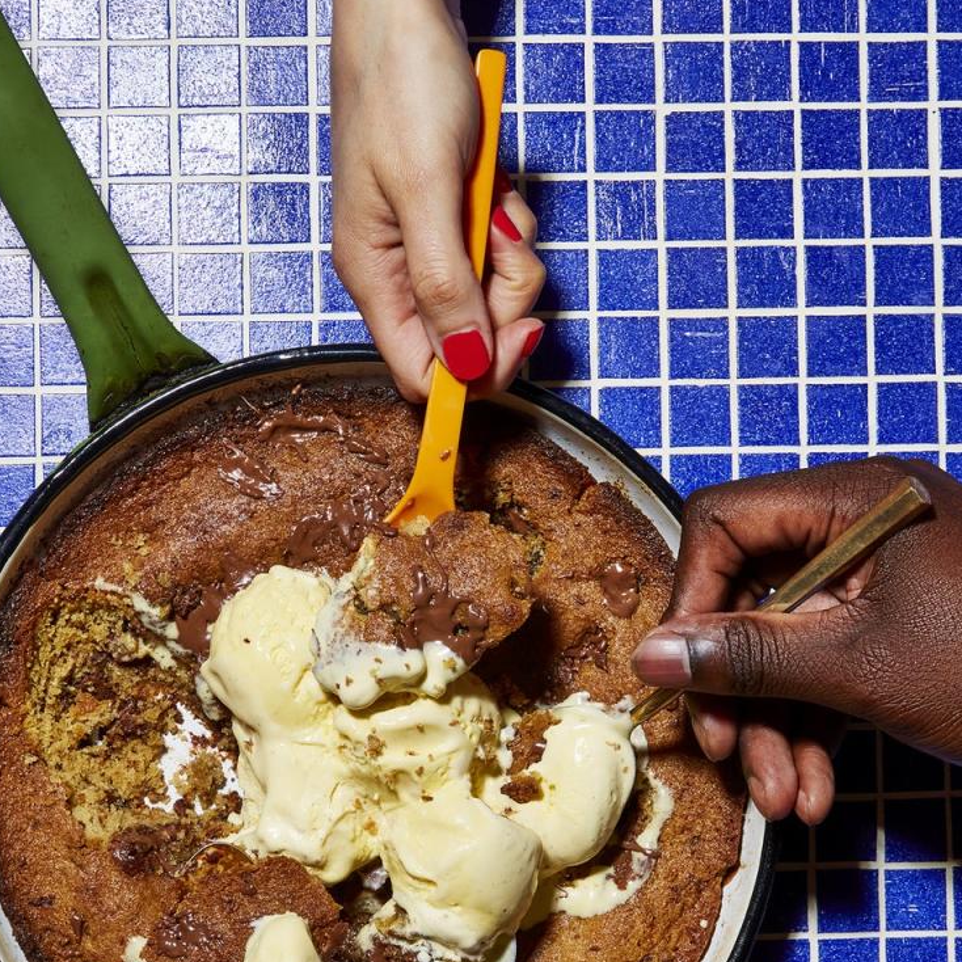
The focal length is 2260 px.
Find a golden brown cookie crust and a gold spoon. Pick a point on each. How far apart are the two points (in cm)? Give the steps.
Golden brown cookie crust: at (159, 855), depth ≈ 71.5 cm
Gold spoon: at (825, 568), depth ≈ 66.8 cm
Gap across the image ≈ 22.2 cm
Depth gap = 71.5 - 66.8 = 4.7 cm
Total distance = √(gap across the image² + depth gap²) = √(22.2² + 4.7²) = 22.7 cm
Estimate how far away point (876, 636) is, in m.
0.675
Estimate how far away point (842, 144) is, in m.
0.767
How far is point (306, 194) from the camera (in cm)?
75.7
